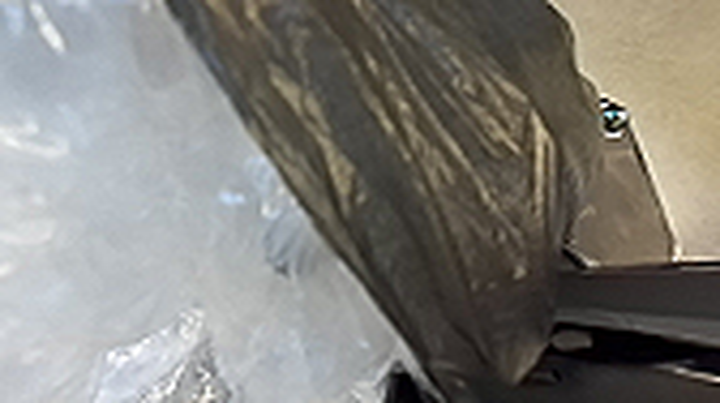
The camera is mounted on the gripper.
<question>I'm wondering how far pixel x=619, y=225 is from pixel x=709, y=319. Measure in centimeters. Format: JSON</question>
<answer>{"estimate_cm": 46.8}</answer>
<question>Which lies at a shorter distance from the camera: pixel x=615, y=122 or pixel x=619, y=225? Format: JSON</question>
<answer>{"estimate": "pixel x=619, y=225"}</answer>
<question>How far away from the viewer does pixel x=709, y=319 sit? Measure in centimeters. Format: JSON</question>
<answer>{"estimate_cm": 11.6}</answer>
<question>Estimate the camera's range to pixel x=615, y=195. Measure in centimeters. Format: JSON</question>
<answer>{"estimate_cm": 53.8}</answer>
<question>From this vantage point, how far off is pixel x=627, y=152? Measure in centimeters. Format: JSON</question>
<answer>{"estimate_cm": 58.6}</answer>
